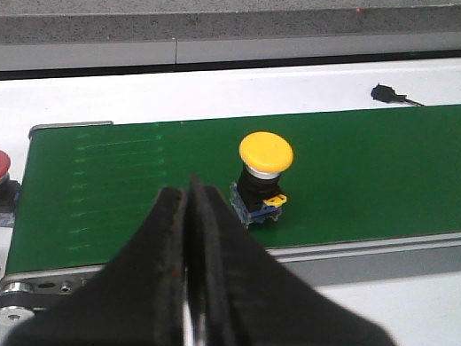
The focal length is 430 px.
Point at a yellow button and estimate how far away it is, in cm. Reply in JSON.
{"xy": [263, 150], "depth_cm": 30.9}
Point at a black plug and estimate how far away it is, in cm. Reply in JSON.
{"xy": [384, 94], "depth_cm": 57.3}
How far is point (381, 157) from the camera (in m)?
0.411
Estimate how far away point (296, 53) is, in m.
0.623
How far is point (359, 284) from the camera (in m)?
0.393
